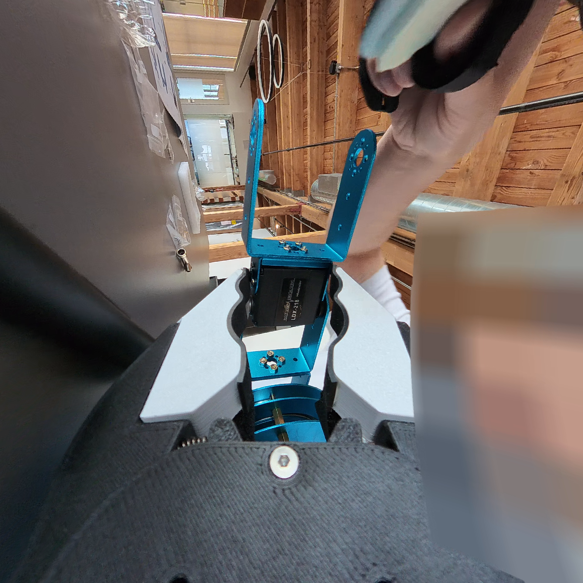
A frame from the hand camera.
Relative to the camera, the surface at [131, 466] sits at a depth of 0.05 m.
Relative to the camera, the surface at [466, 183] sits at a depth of 2.01 m.
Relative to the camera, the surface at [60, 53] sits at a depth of 0.11 m.
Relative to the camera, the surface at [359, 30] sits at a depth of 3.32 m.
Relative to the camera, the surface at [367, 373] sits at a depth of 0.07 m.
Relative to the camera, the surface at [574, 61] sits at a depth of 1.55 m.
